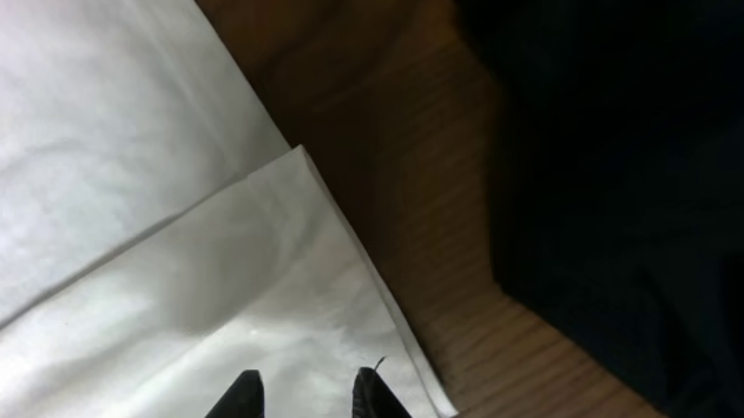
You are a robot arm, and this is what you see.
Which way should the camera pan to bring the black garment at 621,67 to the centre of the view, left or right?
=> right
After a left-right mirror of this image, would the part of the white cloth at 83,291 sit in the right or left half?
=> right
